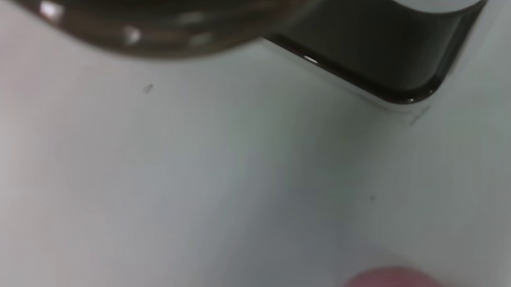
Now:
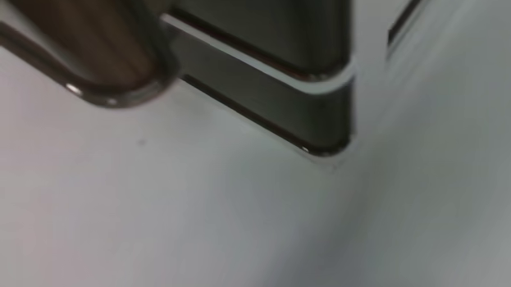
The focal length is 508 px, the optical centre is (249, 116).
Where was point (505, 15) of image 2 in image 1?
out of view
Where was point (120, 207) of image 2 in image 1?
[128, 174]
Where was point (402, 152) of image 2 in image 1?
[506, 94]
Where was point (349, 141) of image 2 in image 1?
[441, 82]
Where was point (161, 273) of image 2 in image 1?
[188, 258]
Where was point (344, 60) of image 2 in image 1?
out of view
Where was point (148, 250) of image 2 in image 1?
[168, 229]
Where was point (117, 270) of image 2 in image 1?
[130, 255]
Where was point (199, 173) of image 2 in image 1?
[230, 127]
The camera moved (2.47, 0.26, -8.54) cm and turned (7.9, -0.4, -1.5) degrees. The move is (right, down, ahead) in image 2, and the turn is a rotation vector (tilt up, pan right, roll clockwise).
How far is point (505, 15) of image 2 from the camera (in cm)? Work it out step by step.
In image 1: out of view, so can't triangulate
Depth by eye ≈ 34.3 cm
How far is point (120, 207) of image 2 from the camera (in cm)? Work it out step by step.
In image 1: (128, 174)
Lens distortion: small
Without the rotation = (128, 174) rotated by (-7.9, 0.4, 1.5) degrees = (126, 243)
Parallax in y = 243 - 207 = 36 px
Pixels from centre = 243 - 116 = 127 px
Depth = (focal length × move down - pixels from centre × move ahead) / parallax = (508 × 0.26 - 127 × (-8.54)) / 36 = (132.08 - (-1084.58)) / 36 = 1216.66 / 36 = 33.8 cm
